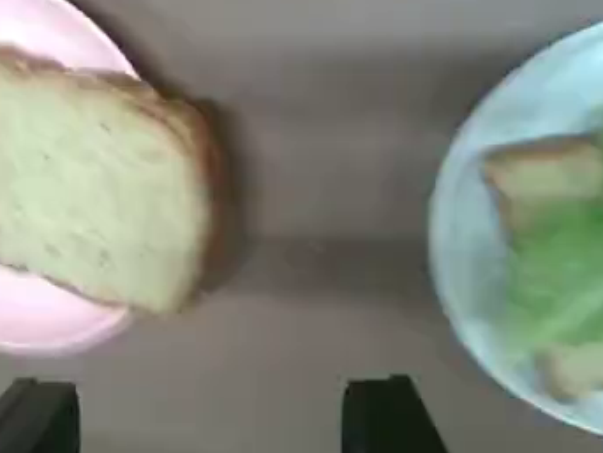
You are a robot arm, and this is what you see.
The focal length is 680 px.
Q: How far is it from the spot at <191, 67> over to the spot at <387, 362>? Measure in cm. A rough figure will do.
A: Straight-line distance, the spot at <191, 67> to the spot at <387, 362>: 18 centimeters.
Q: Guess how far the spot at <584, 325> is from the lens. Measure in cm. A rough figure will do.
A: The camera is separated from the spot at <584, 325> by 28 centimeters.
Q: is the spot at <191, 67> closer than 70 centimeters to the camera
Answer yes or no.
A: yes
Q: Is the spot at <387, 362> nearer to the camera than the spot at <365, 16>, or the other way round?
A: In the depth comparison of the spot at <365, 16> and the spot at <387, 362>, the closer one is the spot at <365, 16>.
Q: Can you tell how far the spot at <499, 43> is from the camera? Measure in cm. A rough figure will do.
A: Measured from the camera, the spot at <499, 43> is 29 centimeters away.
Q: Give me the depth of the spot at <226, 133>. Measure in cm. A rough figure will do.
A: The photo places the spot at <226, 133> at a depth of 33 centimeters.
